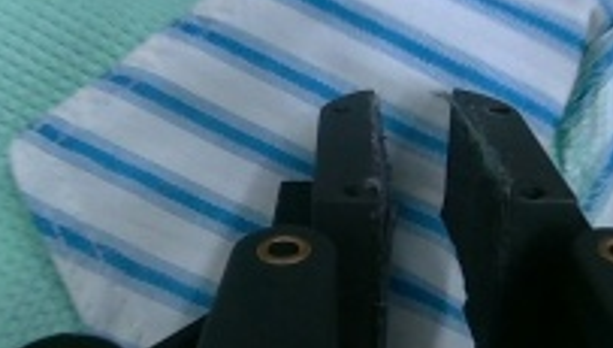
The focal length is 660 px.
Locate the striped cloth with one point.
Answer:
[351, 80]

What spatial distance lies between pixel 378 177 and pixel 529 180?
18 mm

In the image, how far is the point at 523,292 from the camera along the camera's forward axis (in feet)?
0.243

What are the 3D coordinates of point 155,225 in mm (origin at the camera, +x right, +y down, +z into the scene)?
(-27, 9, 122)

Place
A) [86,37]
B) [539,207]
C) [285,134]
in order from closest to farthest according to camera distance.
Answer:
[539,207] < [285,134] < [86,37]

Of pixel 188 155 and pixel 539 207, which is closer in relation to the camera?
pixel 539 207

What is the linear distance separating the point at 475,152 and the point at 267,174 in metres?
0.046

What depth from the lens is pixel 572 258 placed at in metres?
0.069

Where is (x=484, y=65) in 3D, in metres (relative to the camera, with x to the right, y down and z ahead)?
(0.034, -0.021, 0.122)

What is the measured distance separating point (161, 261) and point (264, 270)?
2.16 inches

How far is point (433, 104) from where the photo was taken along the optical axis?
123 millimetres

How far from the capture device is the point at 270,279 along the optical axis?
0.067 meters

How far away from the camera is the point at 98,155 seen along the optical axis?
0.426ft

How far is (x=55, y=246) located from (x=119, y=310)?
0.021 metres

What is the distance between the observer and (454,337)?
0.111 metres

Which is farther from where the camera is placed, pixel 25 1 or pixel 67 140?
pixel 25 1

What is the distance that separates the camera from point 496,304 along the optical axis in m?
0.075

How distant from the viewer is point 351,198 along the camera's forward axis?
0.076 m
